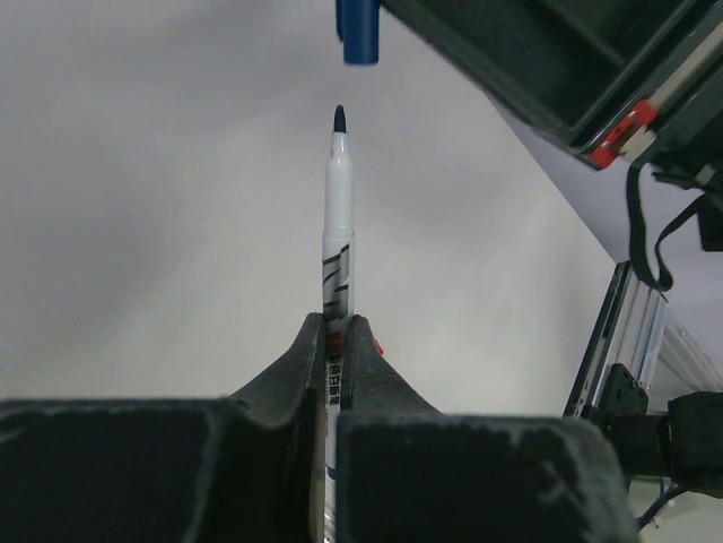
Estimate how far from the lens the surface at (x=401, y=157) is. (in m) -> 0.469 meters
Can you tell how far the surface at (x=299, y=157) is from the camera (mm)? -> 399 millimeters
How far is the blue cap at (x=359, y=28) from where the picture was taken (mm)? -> 128 millimeters
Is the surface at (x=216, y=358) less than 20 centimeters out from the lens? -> nope
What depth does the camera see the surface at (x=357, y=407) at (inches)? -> 3.0 inches
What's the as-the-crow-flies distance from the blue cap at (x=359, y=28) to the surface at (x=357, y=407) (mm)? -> 107 millimeters
